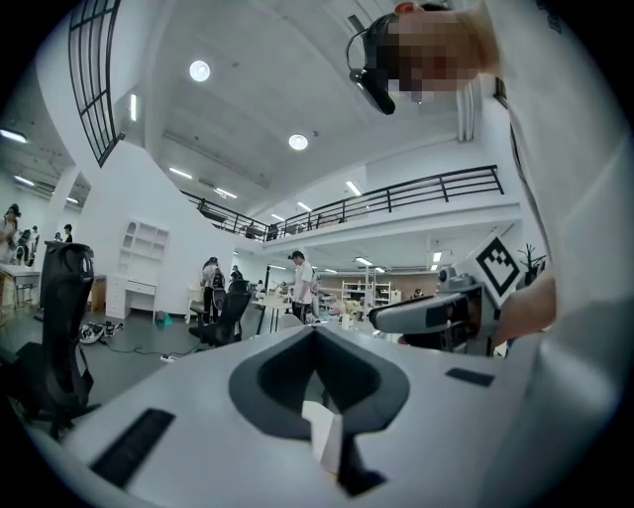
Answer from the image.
depth of the spot at pixel (366,151) - 3.8 meters
camera depth of the spot at pixel (184,202) - 2.8 meters
the spot at pixel (344,177) or the spot at pixel (313,193) farther away - The spot at pixel (313,193)
distance from camera to the spot at pixel (411,282) - 6.6 meters
the spot at pixel (364,204) z distance from camera - 3.8 meters
3D distance between the spot at pixel (313,193) and the spot at pixel (344,177) - 1.8 meters
